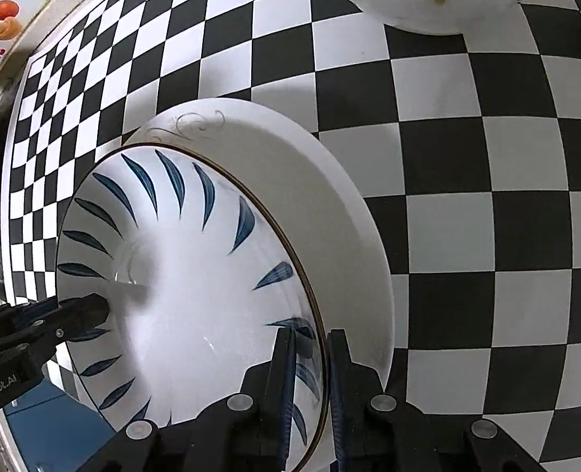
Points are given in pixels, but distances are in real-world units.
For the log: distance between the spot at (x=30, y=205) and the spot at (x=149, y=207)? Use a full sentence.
The segment joining the spot at (x=30, y=205) and the spot at (x=149, y=207) has a length of 337 mm.
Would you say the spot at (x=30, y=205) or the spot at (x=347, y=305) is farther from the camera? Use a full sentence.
Ranking the spot at (x=30, y=205) and the spot at (x=347, y=305) by depth, the farther comes out as the spot at (x=30, y=205).
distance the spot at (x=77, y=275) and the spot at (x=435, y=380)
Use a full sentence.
Going straight from the spot at (x=77, y=275) to the spot at (x=435, y=380) covers 206 mm.
